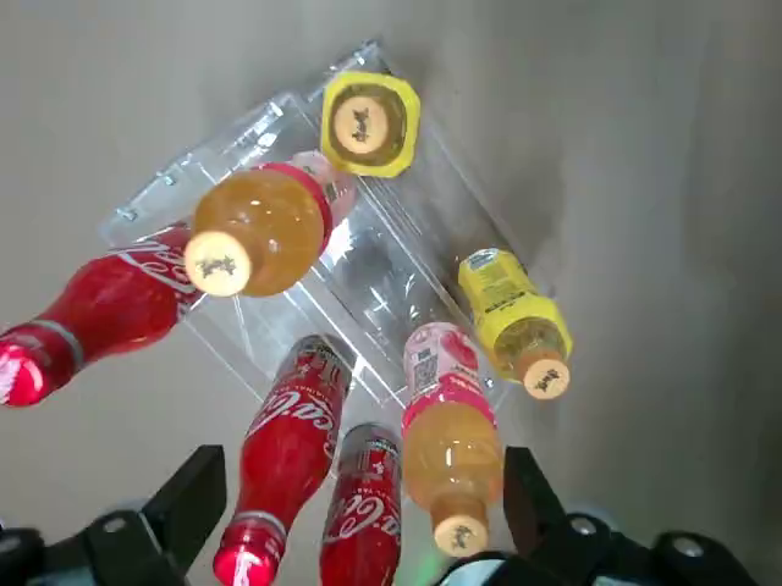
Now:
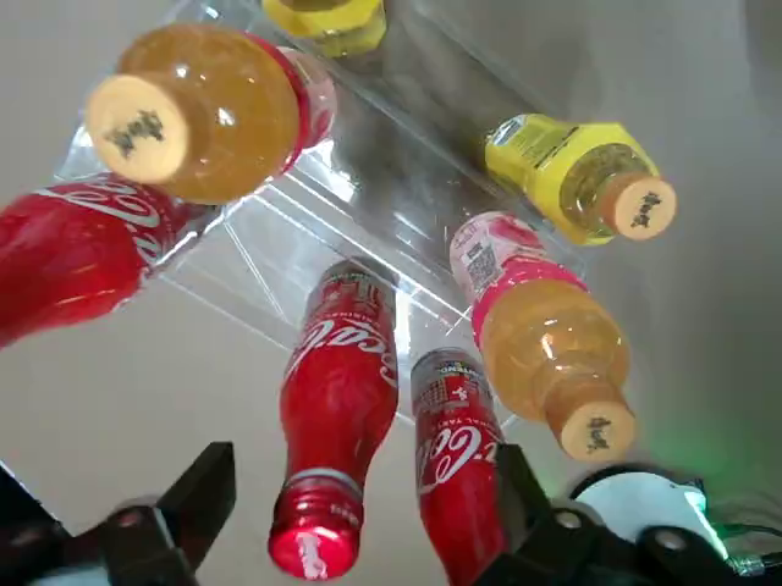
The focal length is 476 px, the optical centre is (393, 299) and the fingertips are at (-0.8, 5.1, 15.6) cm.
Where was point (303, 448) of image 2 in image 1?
[253, 494]
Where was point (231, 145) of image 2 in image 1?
[274, 266]
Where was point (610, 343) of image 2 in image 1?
[492, 474]
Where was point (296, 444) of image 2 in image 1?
[248, 489]
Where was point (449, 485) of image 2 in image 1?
[347, 541]
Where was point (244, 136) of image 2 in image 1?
[285, 259]
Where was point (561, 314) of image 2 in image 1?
[466, 439]
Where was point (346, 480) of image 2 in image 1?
[278, 524]
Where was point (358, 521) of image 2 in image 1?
[279, 556]
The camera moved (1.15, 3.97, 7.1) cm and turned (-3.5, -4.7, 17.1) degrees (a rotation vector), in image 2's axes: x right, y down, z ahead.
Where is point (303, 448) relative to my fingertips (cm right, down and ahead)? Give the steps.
Match in image 1: (253, 494)
Lens distortion: small
Corrected for the turn = (253, 494) rotated by (3.5, 4.7, -17.1) degrees = (353, 484)
Parallax in x = 353 - 303 = 50 px
Pixels from centre = 353 - 393 = -40 px
Depth = (focal length * move right - pixels from centre * move ahead) / parallax = (476 * 1.15 - (-40) * 7.1) / 50 = (547.4 - (-284)) / 50 = 831.4 / 50 = 16.6 cm
Right of the camera = (x - centre x) * depth / focal length = (303 - 393) * 16.6 / 476 = -3.1 cm
Down from the camera = (y - centre y) * depth / focal length = (448 - 299) * 16.6 / 476 = 5.2 cm
Offset = (right, down, depth) - fingertips = (-3.1, 5.2, 16.6) - (-0.8, 5.1, 15.6) = (-2.3, 0.1, 1.0) cm
Would closing now pinch that exact spot? maybe
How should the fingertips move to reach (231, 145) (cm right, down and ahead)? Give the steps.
Match in image 1: (274, 266)
Lens distortion: small
Corrected for the turn = (274, 266) rotated by (3.5, 4.7, -17.1) degrees = (305, 268)
Parallax in y = 268 - 145 = 123 px
Pixels from centre = 268 - 299 = -31 px
Depth = (focal length * move down - pixels from centre * move ahead) / parallax = (476 * 3.97 - (-31) * 7.1) / 123 = (1889.72 - (-220.1)) / 123 = 2109.82 / 123 = 17.2 cm
Right of the camera = (x - centre x) * depth / focal length = (231 - 393) * 17.2 / 476 = -5.9 cm
Down from the camera = (y - centre y) * depth / focal length = (145 - 299) * 17.2 / 476 = -5.6 cm
Offset = (right, down, depth) - fingertips = (-5.9, -5.6, 17.2) - (-0.8, 5.1, 15.6) = (-5.1, -10.7, 1.6) cm
Would closing now pinch that exact spot? no
